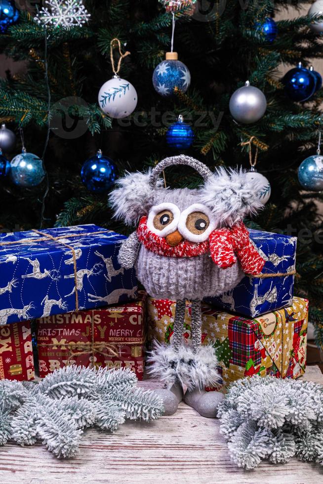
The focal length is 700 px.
<question>Longest side of the red and white knitted scarf — how long in m?</question>
<answer>0.199 m</answer>
<question>From this photo, how wide is the knitted owl toy in m?</question>
<answer>0.230 m</answer>
<question>Length of the knitted owl toy (longest side) in m?</question>
<answer>0.400 m</answer>
<question>What distance is the knitted owl toy from the camera at in m?</question>
<answer>1.093 m</answer>
<question>Measure the red and white knitted scarf seen at (214,245) to the knitted owl toy seen at (187,263), straight line. In m, please.</question>
<answer>0.058 m</answer>
